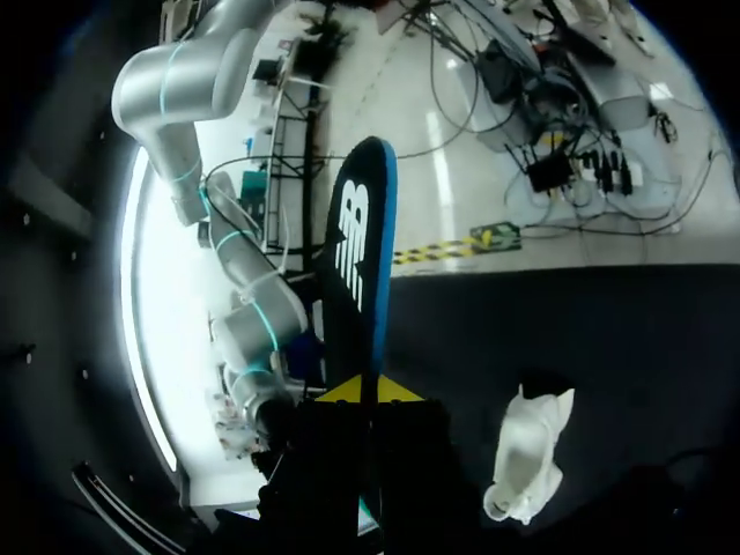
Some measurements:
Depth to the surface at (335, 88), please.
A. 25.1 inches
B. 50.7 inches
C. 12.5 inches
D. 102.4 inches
D
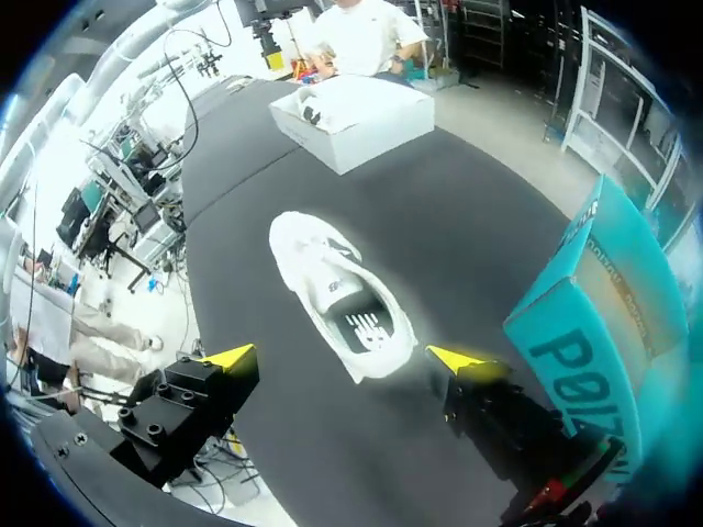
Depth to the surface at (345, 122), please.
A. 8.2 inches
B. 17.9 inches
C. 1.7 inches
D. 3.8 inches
B
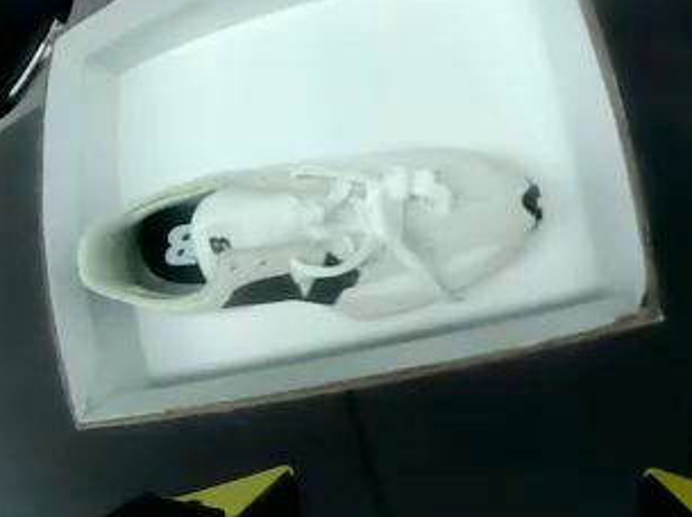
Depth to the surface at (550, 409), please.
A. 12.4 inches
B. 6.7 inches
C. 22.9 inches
A
